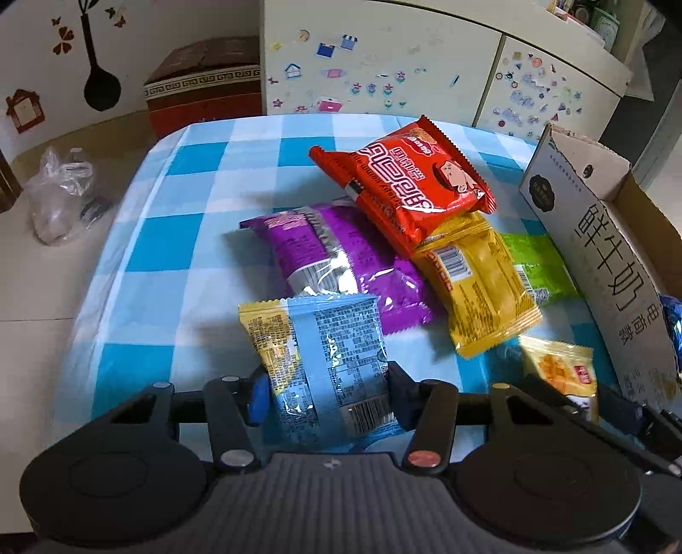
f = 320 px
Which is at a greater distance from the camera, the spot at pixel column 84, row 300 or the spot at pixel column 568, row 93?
the spot at pixel column 568, row 93
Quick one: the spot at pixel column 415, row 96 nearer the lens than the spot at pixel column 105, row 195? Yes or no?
yes
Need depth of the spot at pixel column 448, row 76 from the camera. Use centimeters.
28.4 cm
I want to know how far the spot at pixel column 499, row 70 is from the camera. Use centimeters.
27.1 cm
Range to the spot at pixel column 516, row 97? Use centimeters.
30.0 cm
